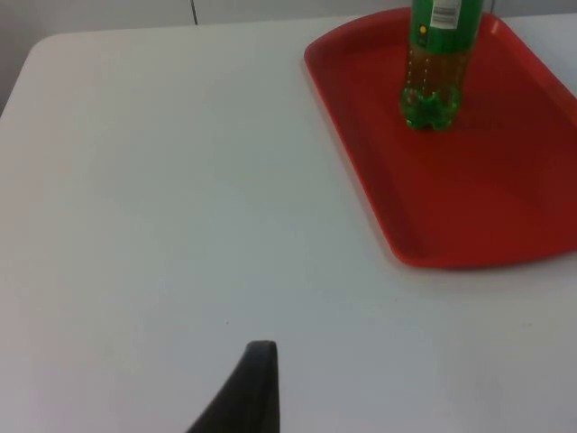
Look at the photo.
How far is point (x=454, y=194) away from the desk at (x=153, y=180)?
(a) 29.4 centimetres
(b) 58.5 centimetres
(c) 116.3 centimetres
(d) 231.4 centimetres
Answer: (a) 29.4 centimetres
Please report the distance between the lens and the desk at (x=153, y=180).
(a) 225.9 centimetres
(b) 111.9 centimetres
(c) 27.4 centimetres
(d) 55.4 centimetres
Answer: (d) 55.4 centimetres
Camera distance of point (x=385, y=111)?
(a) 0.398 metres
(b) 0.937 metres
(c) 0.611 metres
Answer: (c) 0.611 metres
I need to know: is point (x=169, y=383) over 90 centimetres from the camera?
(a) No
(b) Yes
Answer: (a) No
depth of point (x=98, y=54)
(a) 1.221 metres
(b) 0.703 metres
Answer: (b) 0.703 metres
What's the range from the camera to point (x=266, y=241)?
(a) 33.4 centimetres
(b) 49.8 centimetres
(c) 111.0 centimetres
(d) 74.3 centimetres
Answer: (b) 49.8 centimetres
